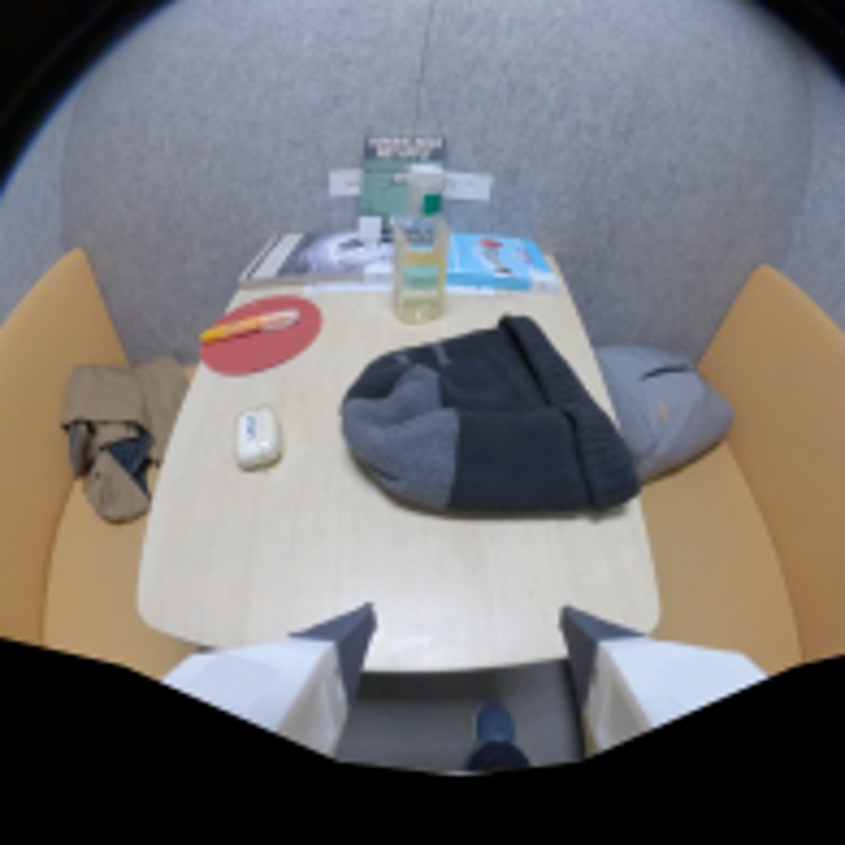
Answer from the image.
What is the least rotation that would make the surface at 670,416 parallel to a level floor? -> roughly 33°
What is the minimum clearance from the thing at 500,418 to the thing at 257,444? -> roughly 6.6 centimetres
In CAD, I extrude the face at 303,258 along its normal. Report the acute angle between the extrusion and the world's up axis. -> roughly 2°
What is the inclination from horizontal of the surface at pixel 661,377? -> roughly 3°
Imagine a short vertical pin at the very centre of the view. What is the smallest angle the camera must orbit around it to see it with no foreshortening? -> roughly 48°
